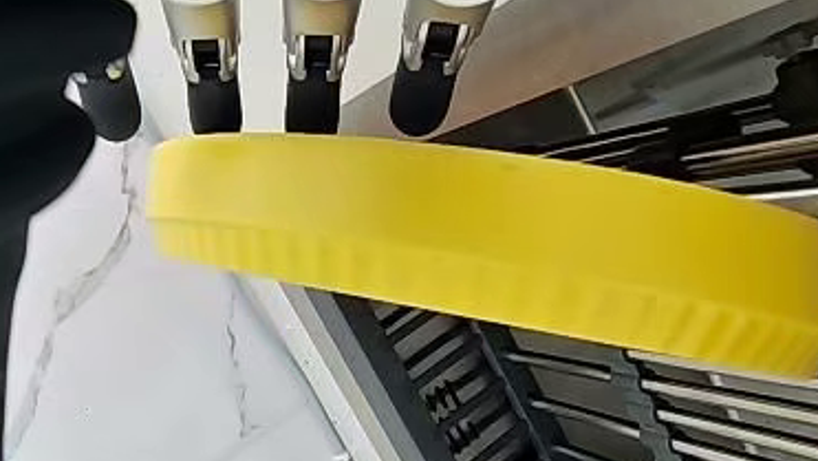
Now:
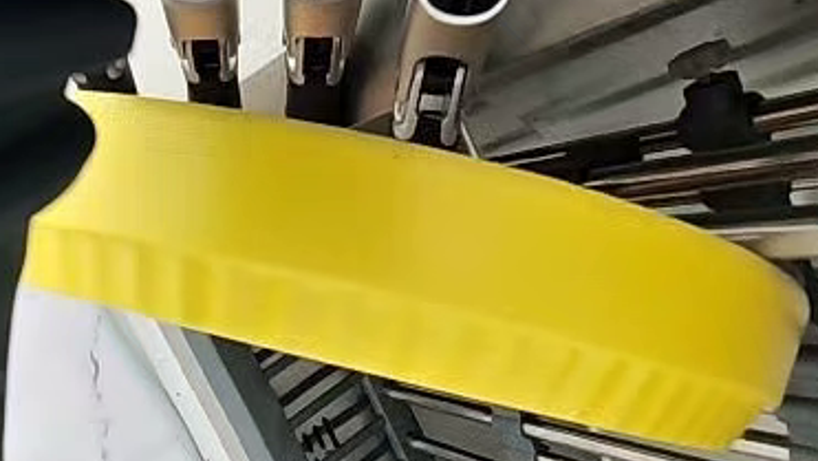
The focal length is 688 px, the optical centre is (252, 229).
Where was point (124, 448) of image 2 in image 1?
[258, 411]
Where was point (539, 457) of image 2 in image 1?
[658, 411]
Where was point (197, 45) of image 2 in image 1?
on the gripper
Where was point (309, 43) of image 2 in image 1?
on the gripper
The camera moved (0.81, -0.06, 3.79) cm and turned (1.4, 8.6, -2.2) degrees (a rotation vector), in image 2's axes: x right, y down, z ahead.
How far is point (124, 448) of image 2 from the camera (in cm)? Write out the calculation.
In image 1: (258, 411)
Lens distortion: small
With the camera's turn undone = (258, 411) rotated by (-1.4, -8.6, 2.2) degrees = (146, 429)
Parallax in x = 146 - 124 = 22 px
Pixels from centre = 146 - 252 = -106 px
Depth = (focal length * move right - pixels from centre * move ahead) / parallax = (688 * 0.81 - (-106) * 3.79) / 22 = (557.28 - (-401.74)) / 22 = 959.02 / 22 = 43.6 cm
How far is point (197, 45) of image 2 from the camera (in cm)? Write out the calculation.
In image 1: it moves with the camera, so can't triangulate
Depth: about 14.8 cm
